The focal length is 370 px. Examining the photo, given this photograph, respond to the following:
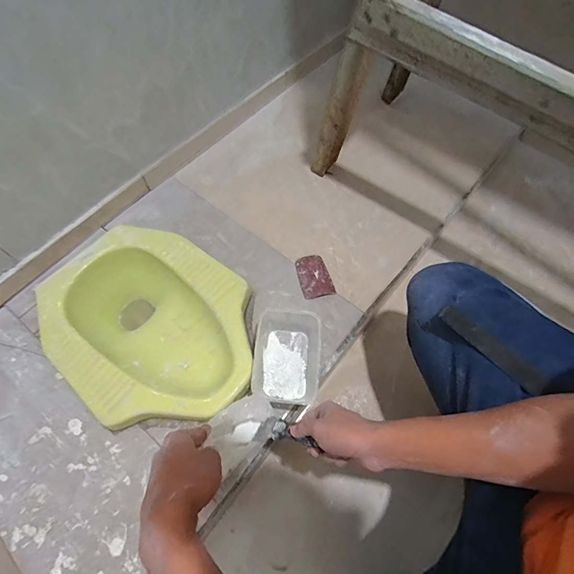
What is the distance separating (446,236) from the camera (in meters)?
0.94

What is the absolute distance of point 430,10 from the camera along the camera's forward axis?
507 millimetres

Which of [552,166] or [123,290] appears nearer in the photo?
[123,290]

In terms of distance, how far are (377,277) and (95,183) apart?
0.65 meters

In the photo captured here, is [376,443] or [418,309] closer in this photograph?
[376,443]

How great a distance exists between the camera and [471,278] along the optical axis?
52.5 centimetres

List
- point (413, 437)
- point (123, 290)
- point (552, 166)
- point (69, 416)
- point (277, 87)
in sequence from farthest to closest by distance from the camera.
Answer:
point (277, 87), point (552, 166), point (123, 290), point (69, 416), point (413, 437)

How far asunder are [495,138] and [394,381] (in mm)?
694

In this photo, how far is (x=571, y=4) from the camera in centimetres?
70.3

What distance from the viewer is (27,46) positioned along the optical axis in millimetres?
546

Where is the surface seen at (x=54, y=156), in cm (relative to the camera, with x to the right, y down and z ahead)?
(-43.3, -24.4, 68.2)

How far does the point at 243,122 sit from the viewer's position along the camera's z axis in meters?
1.02

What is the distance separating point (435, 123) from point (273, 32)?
0.50 meters

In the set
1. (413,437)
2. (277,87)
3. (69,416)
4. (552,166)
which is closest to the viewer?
(413,437)

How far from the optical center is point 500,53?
1.614 feet

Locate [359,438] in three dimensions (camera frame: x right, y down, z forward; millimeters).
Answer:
(85, 179, 432)

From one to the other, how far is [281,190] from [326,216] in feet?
0.46

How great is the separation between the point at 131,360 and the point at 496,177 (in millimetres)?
1071

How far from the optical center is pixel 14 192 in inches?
26.02

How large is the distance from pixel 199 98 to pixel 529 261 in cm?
89.5

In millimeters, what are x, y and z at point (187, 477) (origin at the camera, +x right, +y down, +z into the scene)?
(-91, 175, 337)

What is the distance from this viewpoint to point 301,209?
90.1 cm

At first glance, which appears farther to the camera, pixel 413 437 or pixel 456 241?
pixel 456 241
